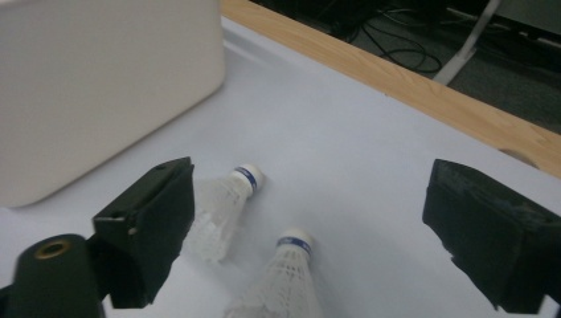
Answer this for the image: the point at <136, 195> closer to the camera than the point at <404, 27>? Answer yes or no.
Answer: yes
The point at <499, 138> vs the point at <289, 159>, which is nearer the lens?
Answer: point at <289, 159>
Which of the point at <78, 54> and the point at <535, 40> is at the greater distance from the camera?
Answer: point at <535, 40>
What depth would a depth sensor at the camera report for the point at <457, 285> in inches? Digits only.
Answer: 8.4
